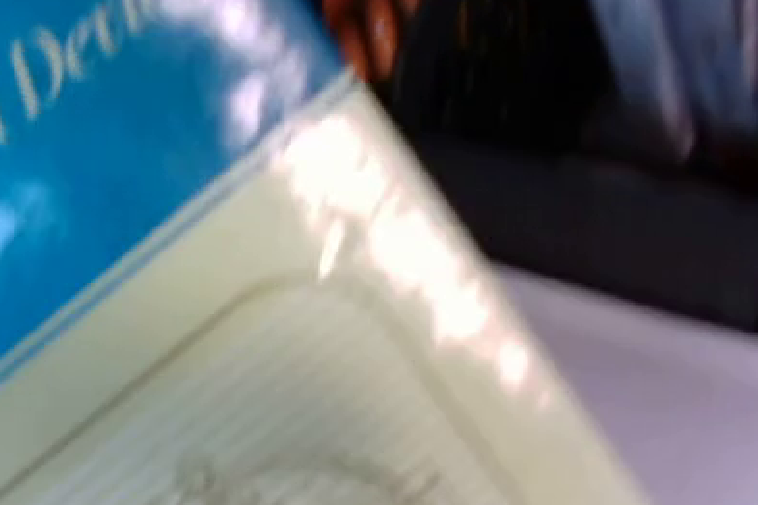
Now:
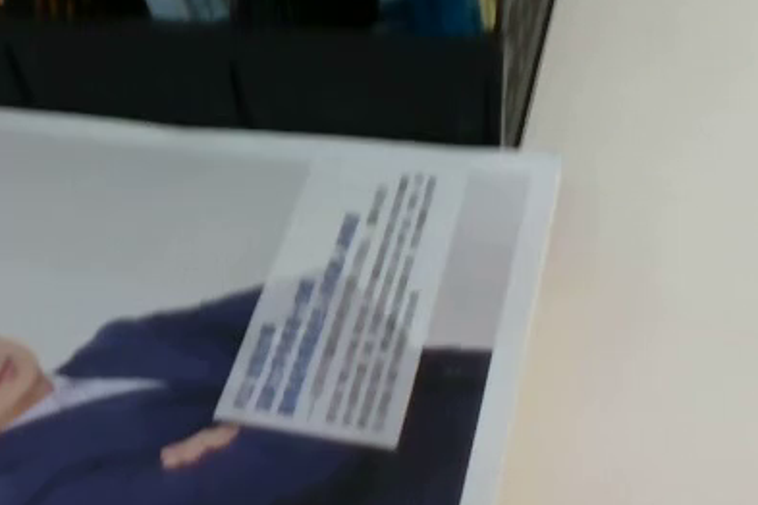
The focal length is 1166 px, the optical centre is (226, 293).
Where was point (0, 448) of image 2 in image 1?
out of view
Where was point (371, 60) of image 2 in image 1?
out of view
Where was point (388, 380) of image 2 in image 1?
out of view
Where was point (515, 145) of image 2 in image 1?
out of view
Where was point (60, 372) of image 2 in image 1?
out of view
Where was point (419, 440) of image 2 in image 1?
out of view
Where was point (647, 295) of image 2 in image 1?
out of view
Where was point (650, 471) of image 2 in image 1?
out of view
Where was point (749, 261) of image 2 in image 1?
out of view
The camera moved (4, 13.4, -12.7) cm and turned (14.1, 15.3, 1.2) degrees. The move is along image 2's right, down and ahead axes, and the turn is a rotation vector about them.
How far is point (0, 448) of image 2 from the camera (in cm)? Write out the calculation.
Same point in image 1: out of view, so can't triangulate
Depth by eye ≈ 32.5 cm
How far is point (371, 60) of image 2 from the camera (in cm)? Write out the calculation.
Same point in image 1: out of view, so can't triangulate
Depth by eye ≈ 36.3 cm
